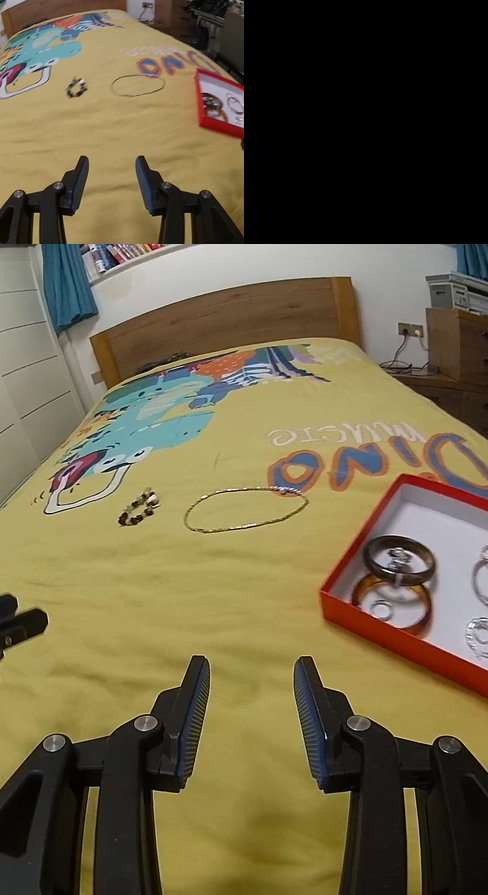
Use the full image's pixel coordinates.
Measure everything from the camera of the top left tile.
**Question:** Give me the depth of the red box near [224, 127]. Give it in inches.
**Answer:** 9.9 inches

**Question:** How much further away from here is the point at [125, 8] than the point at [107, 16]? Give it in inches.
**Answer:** 11.5 inches

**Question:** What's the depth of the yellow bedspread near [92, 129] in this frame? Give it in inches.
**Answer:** 10.7 inches

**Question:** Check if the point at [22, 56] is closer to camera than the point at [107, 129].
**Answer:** no

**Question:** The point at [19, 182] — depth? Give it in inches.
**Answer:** 7.7 inches

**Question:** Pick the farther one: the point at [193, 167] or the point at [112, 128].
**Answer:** the point at [112, 128]

